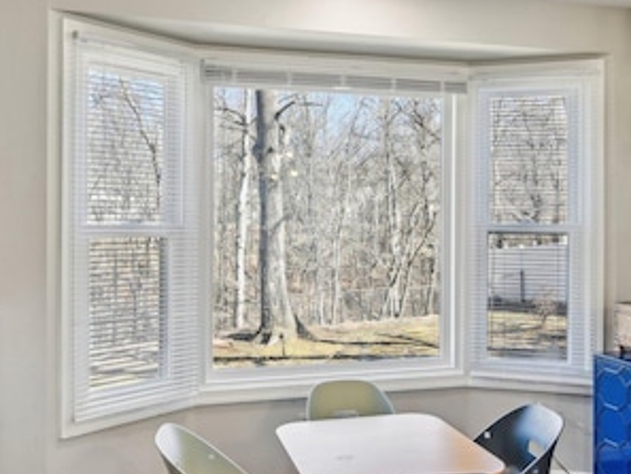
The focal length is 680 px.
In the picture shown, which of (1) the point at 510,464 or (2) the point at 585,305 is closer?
(1) the point at 510,464

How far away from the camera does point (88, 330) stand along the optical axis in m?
2.79

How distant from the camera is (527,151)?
3504 millimetres

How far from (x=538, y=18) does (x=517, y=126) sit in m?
0.54

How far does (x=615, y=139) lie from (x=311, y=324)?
69.9 inches

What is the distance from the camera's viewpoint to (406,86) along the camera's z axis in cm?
343

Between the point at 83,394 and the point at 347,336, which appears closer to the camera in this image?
the point at 83,394

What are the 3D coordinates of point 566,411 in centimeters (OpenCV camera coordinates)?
(127, 88, 348)

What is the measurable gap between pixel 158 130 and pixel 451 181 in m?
1.50

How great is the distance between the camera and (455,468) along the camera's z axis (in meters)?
2.13

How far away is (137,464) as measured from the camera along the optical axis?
9.68 feet

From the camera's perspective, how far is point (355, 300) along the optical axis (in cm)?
351

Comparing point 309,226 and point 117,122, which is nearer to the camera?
point 117,122

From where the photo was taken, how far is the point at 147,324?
3022mm

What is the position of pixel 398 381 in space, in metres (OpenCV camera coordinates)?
(0.41, 0.72, 3.44)

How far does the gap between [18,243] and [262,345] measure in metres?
1.28

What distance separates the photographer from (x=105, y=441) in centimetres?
284

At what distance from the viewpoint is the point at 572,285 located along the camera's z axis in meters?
3.47

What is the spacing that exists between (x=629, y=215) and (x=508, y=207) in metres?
0.59

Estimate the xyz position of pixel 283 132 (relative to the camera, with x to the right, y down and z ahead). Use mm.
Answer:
(-158, -515, 3360)

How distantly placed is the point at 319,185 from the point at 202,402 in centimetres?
119
